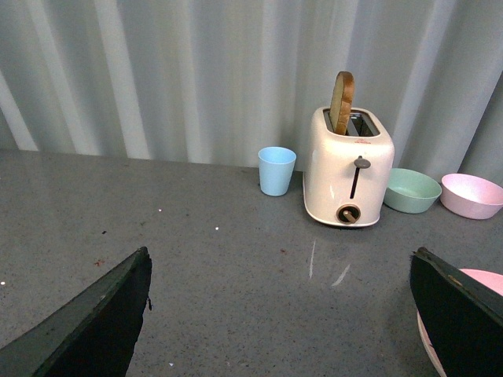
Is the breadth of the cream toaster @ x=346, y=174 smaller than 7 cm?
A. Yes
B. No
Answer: B.
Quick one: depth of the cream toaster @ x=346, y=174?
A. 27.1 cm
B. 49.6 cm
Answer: B.
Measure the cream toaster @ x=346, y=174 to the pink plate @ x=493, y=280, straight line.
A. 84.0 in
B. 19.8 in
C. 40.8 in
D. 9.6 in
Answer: D.
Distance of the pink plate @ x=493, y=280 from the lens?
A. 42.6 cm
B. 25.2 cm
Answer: A.
